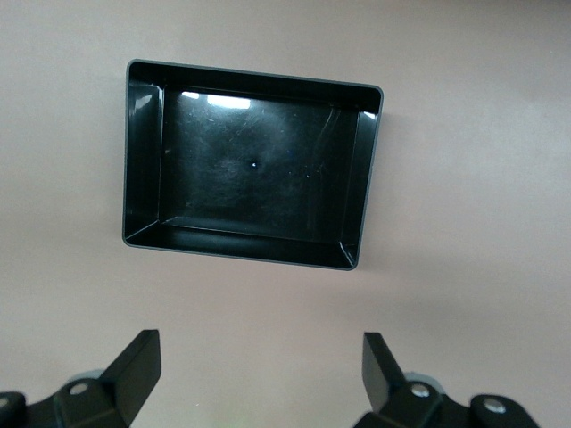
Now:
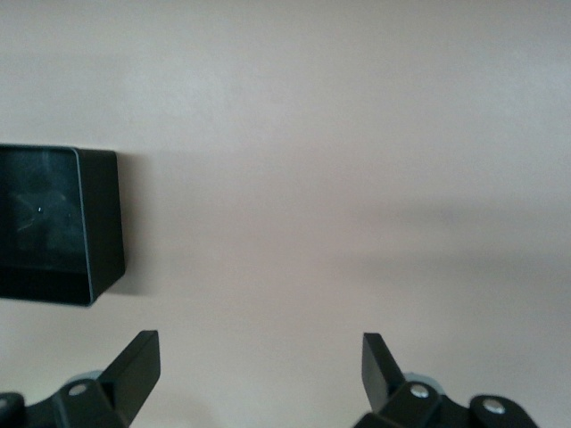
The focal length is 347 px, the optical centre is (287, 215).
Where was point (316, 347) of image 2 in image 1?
[190, 319]
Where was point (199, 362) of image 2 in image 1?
[65, 320]
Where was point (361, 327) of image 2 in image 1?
[237, 304]
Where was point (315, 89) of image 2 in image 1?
[228, 61]
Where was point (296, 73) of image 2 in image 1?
[212, 41]
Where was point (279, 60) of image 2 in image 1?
[198, 24]
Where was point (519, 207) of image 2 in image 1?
[396, 210]
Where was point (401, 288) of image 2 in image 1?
[281, 271]
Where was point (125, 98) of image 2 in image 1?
[28, 24]
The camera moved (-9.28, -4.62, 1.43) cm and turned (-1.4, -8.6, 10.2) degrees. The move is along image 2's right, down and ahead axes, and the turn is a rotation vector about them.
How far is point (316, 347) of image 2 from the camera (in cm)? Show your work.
Same point in image 1: (190, 319)
Lens distortion: small
Corrected for the turn = (190, 319) rotated by (1.4, 8.6, -10.2) degrees = (263, 318)
Disparity in x = 263 - 316 = -53 px
Pixels from centre = 263 - 287 = -24 px
Depth = (focal length * move right - pixels from centre * move ahead) / disparity = (347 * (-9.28) - (-24) * 1.43) / (-53) = (-3220.16 - (-34.32)) / (-53) = -3185.84 / (-53) = 60.1 cm
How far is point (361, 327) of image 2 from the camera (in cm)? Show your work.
Same point in image 1: (237, 304)
Lens distortion: small
Corrected for the turn = (237, 304) rotated by (1.4, 8.6, -10.2) degrees = (305, 297)
Disparity in x = 305 - 361 = -56 px
Pixels from centre = 305 - 287 = 18 px
Depth = (focal length * move right - pixels from centre * move ahead) / disparity = (347 * (-9.28) - 18 * 1.43) / (-56) = (-3220.16 - 25.74) / (-56) = -3245.9 / (-56) = 58.0 cm
